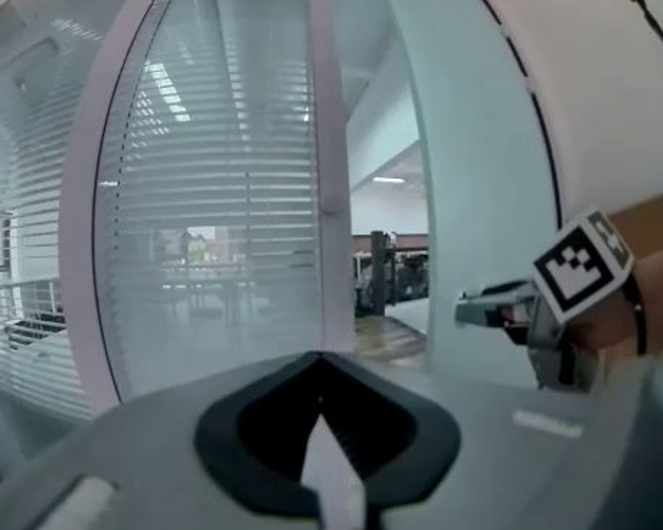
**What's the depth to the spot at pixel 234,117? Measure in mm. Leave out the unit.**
276

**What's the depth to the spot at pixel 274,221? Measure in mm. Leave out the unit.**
313

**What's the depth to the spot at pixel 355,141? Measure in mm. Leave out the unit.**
3079

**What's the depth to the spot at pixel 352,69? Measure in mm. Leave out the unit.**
2162

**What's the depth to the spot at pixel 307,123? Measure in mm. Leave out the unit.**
311

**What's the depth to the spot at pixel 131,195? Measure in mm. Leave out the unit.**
241

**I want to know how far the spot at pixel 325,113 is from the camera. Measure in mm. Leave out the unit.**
313

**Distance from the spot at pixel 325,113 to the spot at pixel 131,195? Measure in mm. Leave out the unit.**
341

